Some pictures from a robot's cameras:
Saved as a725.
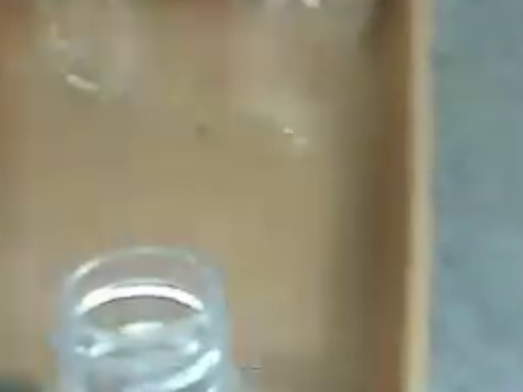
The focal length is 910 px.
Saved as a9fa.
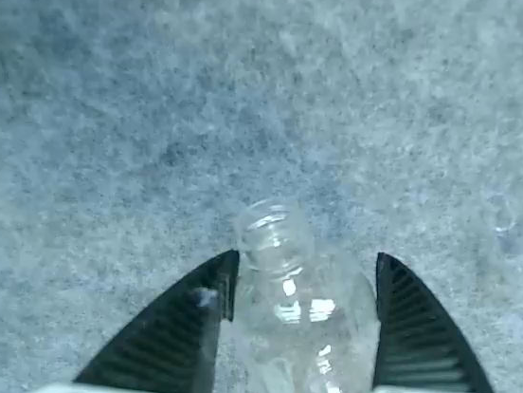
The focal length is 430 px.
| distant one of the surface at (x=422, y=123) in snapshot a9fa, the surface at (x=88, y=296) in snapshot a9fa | the surface at (x=88, y=296) in snapshot a9fa |
